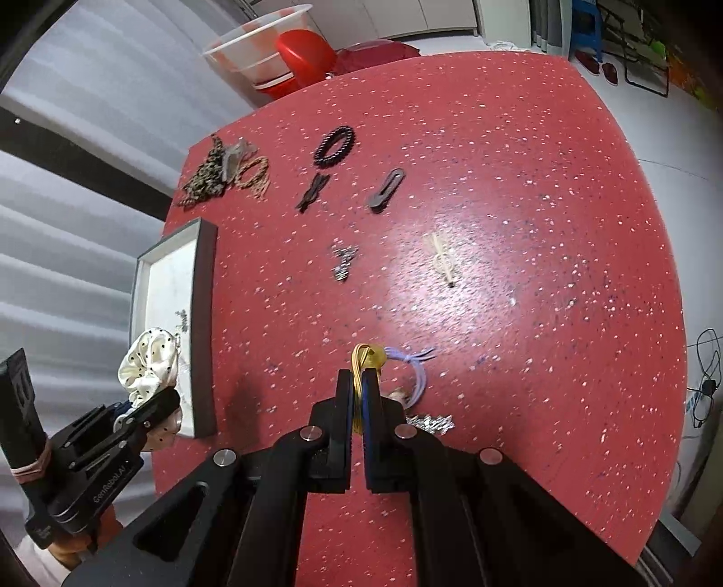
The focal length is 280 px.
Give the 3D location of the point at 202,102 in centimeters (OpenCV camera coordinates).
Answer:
(-51.6, -69.8, 64.6)

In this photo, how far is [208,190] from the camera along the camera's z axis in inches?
14.49

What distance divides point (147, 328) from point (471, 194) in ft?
1.742

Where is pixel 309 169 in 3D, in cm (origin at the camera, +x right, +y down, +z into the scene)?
(-5.5, -17.3, 31.4)

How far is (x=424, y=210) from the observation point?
24.8cm

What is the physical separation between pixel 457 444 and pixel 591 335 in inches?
5.93

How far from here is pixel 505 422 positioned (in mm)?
190

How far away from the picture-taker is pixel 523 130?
220 millimetres

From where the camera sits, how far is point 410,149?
10.49 inches

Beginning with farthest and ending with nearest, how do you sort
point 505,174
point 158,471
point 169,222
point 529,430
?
point 169,222, point 158,471, point 505,174, point 529,430

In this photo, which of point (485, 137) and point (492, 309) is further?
point (485, 137)

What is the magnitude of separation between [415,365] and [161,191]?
0.826 metres

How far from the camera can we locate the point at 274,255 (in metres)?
0.306

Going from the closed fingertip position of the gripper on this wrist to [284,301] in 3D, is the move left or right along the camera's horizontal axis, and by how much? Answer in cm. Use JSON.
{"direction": "left", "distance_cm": 7.4}

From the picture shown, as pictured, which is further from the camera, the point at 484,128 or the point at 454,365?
the point at 484,128

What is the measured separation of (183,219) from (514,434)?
0.556 m

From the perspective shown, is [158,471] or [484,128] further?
[158,471]

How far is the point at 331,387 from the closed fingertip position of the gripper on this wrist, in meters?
0.131

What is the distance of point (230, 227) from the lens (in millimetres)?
348

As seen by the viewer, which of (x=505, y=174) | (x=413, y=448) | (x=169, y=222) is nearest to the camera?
(x=413, y=448)

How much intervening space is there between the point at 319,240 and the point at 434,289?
130 mm

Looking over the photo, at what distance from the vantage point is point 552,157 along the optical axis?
0.204 metres

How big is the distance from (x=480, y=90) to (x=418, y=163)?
15.7 cm

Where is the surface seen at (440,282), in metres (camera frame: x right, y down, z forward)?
(0.075, -0.021, 0.231)

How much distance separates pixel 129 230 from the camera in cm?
48.3

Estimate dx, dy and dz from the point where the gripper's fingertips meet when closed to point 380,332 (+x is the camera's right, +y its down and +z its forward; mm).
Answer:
(23, -15, 115)

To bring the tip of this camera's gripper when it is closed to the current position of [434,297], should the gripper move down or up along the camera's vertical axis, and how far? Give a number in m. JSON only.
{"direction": "up", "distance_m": 0.045}
